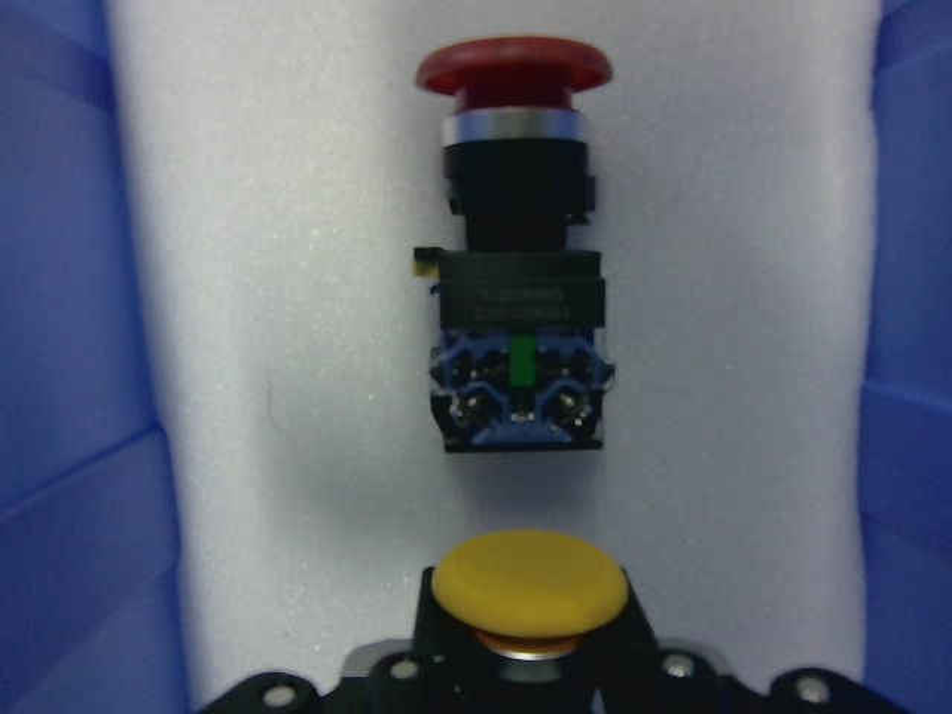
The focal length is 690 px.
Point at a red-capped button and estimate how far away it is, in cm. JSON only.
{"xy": [494, 70], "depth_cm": 12.5}
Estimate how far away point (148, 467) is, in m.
0.154
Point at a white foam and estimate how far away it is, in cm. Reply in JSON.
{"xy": [283, 134], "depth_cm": 15.7}
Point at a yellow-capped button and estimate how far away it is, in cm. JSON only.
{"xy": [513, 583], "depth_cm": 13.6}
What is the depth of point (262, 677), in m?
0.110
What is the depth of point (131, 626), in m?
0.146
